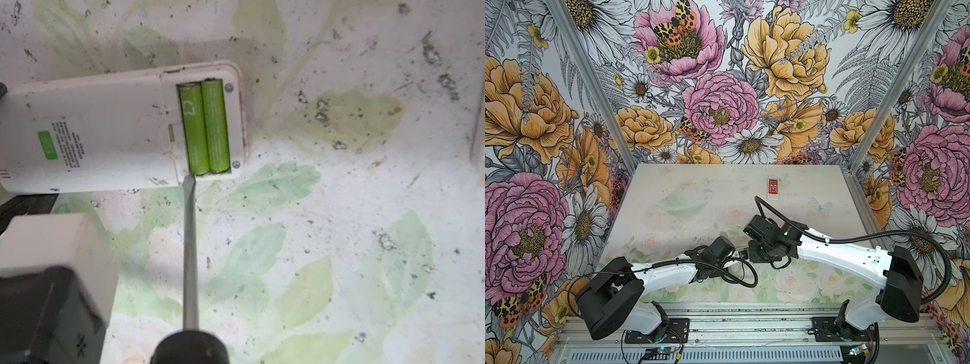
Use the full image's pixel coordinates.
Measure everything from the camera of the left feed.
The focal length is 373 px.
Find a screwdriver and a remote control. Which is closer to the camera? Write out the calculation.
Screwdriver: at (189, 252), depth ≈ 14.3 cm
Remote control: at (106, 131), depth ≈ 18.6 cm
Depths: 14.3 < 18.6
Answer: screwdriver
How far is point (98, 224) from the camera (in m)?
0.224
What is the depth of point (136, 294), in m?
0.226
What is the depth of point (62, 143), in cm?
19.2
